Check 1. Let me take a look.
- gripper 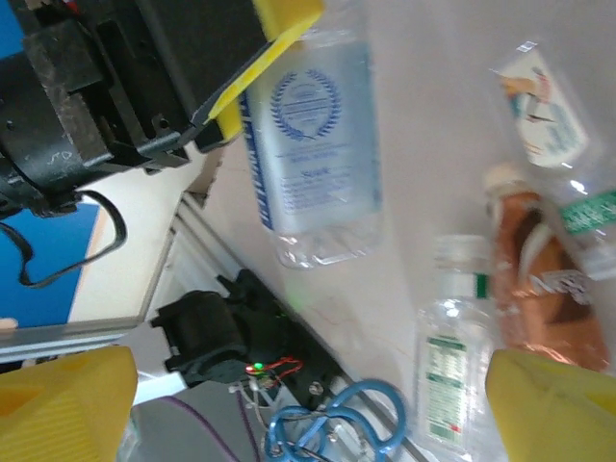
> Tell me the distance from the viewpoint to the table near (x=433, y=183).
34.9 centimeters.
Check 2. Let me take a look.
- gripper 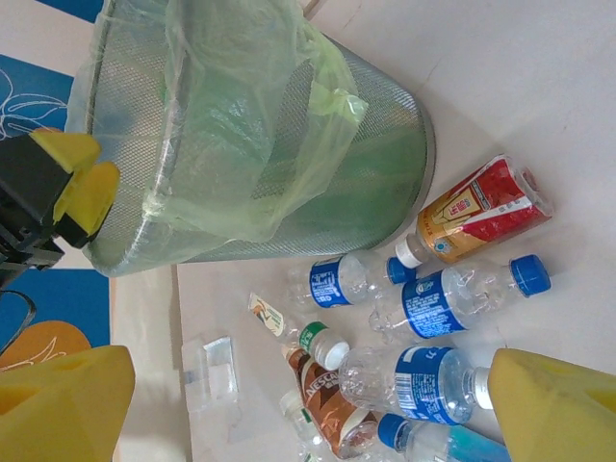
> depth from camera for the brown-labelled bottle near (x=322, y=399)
41.1 centimeters.
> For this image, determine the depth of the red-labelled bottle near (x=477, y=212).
30.0 centimeters.
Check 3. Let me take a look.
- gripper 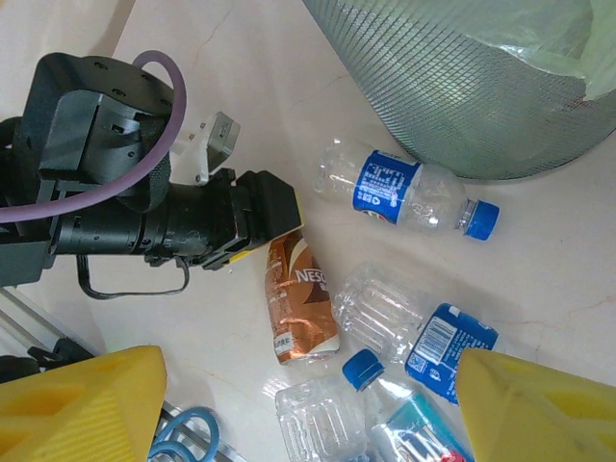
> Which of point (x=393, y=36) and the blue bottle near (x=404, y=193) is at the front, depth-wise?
Point (x=393, y=36).
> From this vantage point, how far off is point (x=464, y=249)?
32.9 centimeters.
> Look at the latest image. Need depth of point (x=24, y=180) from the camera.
20.0 centimeters.
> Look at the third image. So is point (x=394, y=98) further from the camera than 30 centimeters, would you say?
No.
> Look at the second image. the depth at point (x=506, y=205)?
28.5 centimeters.
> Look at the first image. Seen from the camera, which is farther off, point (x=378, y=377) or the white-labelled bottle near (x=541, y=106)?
Point (x=378, y=377).
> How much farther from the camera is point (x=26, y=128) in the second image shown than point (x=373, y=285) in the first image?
34.9 centimeters.
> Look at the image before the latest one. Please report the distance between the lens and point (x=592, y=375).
7.6 centimeters.
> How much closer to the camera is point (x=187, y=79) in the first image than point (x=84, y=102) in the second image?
26.7 centimeters.
